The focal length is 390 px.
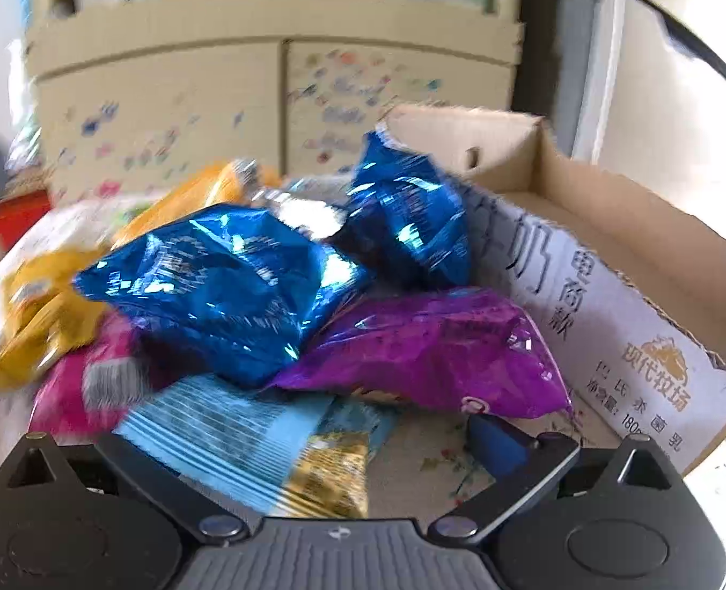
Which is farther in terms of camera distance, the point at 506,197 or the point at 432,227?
the point at 506,197

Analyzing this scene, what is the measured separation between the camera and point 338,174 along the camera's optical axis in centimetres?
41.9

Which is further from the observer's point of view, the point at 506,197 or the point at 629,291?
the point at 506,197

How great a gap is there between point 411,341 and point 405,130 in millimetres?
213

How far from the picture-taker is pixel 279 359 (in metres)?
0.123

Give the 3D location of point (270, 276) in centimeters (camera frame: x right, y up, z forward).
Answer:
(-2.9, 0.6, 12.3)

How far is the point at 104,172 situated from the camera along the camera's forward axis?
337mm

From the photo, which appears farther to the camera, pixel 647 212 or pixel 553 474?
pixel 647 212

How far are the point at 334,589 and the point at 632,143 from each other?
0.517 m

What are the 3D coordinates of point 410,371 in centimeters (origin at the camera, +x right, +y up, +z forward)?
(1.4, -2.3, 11.7)

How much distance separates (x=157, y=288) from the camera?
0.107 meters

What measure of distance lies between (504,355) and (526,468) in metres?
0.038

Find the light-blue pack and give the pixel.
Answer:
[239,434]

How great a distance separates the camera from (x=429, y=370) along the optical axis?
0.117 m

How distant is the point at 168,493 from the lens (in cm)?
6.0

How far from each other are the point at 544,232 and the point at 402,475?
116mm

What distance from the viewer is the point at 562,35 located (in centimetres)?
39.0

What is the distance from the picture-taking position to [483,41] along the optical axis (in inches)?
14.48
